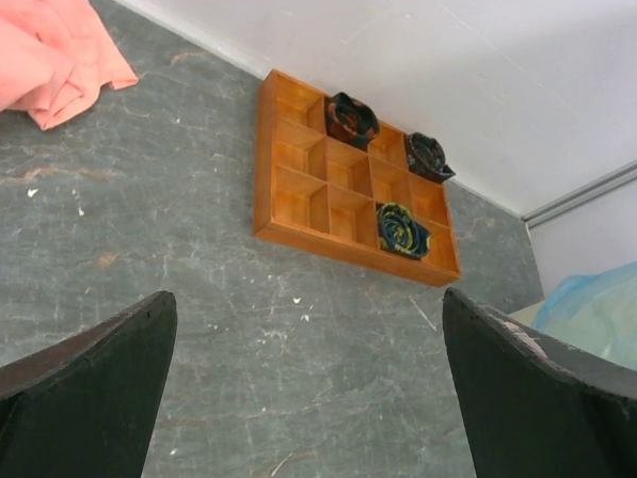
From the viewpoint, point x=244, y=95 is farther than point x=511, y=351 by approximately 23.1 inches.
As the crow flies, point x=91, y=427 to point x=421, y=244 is 24.5 inches.
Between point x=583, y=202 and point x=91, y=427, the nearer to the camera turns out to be point x=91, y=427.
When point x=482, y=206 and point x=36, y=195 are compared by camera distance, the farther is point x=482, y=206.
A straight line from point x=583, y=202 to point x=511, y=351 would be 40.7 inches long.
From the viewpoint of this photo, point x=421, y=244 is 26.8 inches away.
